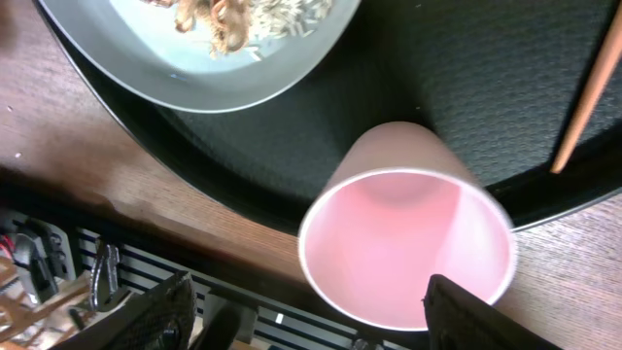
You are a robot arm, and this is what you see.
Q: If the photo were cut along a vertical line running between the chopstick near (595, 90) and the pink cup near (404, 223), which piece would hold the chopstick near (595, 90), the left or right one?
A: right
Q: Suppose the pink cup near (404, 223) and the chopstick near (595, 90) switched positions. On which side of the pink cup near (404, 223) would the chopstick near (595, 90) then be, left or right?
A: left
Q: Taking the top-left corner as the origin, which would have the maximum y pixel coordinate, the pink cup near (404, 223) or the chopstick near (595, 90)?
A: the pink cup
